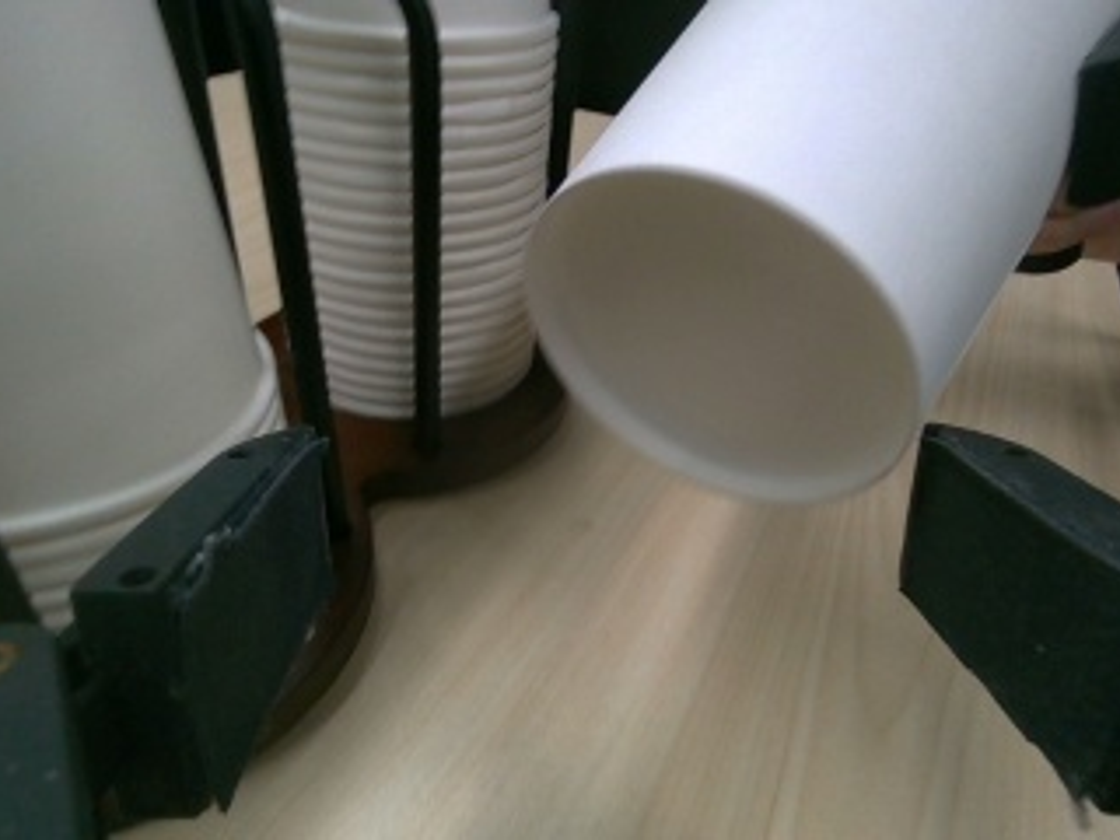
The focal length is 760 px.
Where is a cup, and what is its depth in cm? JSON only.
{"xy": [782, 236], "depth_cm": 8.0}
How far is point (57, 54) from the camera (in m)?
0.095
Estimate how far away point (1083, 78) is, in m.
0.101
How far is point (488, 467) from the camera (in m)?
0.207
